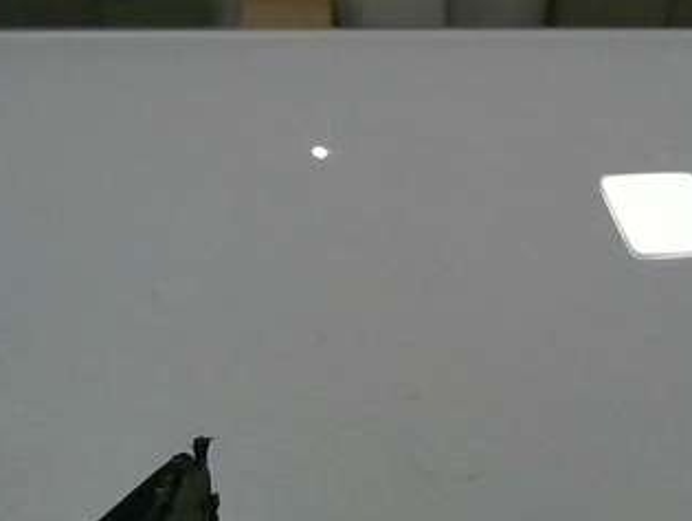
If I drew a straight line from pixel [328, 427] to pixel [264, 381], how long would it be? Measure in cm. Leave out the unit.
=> 4
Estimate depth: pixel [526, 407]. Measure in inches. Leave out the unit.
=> 17
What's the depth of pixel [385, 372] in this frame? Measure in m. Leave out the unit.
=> 0.45
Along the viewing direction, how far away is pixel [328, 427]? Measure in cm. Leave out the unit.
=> 42
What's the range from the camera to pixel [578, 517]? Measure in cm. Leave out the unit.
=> 39
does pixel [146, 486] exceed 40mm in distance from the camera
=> yes
